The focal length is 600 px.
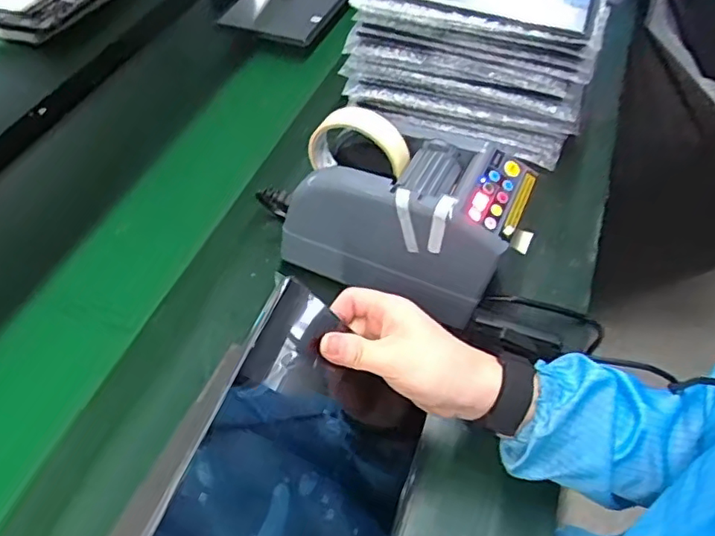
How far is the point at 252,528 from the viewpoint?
1.799 ft

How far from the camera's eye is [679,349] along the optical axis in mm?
1484

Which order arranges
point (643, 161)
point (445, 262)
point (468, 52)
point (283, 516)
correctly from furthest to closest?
1. point (643, 161)
2. point (468, 52)
3. point (283, 516)
4. point (445, 262)

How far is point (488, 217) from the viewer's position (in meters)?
0.475

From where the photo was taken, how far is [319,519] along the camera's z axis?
0.547 metres

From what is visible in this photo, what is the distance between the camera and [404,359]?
0.417 metres

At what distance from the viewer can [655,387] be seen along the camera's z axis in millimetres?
457

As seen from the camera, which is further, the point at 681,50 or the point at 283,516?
the point at 681,50

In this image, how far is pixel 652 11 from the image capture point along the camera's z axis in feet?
3.495

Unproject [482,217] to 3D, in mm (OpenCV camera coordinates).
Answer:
(100, -41, 478)

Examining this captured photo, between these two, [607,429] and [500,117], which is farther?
[500,117]

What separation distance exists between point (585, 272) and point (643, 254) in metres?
0.693

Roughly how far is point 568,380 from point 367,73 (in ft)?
1.502

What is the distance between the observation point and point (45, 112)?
0.802 metres

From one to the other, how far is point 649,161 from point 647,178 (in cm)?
3.5

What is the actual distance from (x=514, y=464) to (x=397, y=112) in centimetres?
46.7

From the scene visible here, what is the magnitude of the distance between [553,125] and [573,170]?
0.202ft

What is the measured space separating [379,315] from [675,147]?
90.6 centimetres

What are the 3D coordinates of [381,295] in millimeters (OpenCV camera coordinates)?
(18, 20, 437)

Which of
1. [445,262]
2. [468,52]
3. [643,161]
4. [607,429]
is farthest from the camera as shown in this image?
[643,161]

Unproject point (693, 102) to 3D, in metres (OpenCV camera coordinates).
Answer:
(0.628, -0.310, 1.115)

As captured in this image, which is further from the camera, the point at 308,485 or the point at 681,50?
the point at 681,50

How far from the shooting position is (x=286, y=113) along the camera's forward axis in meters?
0.759
